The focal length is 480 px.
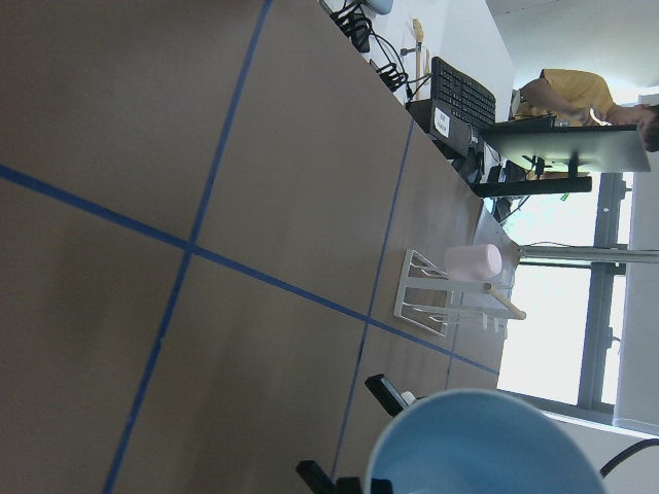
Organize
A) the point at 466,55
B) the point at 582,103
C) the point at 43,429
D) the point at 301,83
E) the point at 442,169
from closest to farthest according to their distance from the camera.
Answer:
1. the point at 43,429
2. the point at 301,83
3. the point at 442,169
4. the point at 466,55
5. the point at 582,103

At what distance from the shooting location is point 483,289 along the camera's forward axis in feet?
2.663

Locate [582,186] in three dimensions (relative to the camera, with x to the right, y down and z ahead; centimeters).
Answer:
(64.3, -16.1, 122.0)

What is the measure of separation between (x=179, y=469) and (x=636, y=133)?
3.355 ft

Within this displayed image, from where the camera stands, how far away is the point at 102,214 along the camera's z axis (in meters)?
0.447

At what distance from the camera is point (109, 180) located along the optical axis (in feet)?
1.479

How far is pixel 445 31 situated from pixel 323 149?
0.767m

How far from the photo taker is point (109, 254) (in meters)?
0.454

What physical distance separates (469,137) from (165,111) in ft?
3.089

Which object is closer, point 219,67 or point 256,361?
point 219,67

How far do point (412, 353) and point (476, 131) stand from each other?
0.702 metres

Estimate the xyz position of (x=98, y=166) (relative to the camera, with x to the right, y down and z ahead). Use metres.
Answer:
(-0.214, -0.077, 0.441)

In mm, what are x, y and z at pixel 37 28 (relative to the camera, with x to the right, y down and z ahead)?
(-243, -184, 395)

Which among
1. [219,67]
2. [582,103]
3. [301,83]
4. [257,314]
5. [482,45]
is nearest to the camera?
[219,67]

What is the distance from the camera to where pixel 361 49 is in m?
0.907

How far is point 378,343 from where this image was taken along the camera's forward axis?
85.7 centimetres

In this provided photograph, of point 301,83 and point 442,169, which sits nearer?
point 301,83

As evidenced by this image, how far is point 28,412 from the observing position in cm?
40.2

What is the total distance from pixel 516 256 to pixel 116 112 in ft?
4.377

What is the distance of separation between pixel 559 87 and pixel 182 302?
7.123 feet

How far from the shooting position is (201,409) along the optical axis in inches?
21.61

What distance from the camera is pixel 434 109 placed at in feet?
3.528
